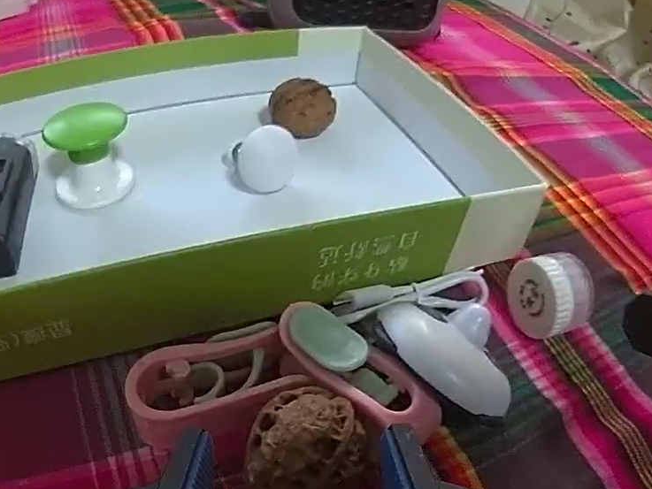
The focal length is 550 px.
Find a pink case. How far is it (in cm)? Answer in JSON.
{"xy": [209, 390], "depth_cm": 13.9}
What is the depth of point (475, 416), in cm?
15.0
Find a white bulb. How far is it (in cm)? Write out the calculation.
Location: (264, 156)
Edges: (236, 175), (297, 144)
Apparent size = sqrt((297 - 236)^2 + (175 - 144)^2) = 68 px
Actual size ≈ 2.6 cm
Distance = focal length * actual size / apparent size = 550 * 2.6 / 68 = 21.0 cm
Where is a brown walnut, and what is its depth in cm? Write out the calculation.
Location: (301, 104)
Edges: (274, 89), (331, 124)
Apparent size = sqrt((331 - 274)^2 + (124 - 89)^2) = 67 px
Actual size ≈ 2.9 cm
Distance = focal length * actual size / apparent size = 550 * 2.9 / 67 = 23.8 cm
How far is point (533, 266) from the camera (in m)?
0.16
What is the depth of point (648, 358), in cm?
16.9
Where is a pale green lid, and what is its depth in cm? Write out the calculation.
Location: (326, 333)
Edges: (285, 316), (365, 362)
Apparent size = sqrt((365 - 285)^2 + (362 - 316)^2) = 92 px
Actual size ≈ 2.4 cm
Distance = focal length * actual size / apparent size = 550 * 2.4 / 92 = 14.3 cm
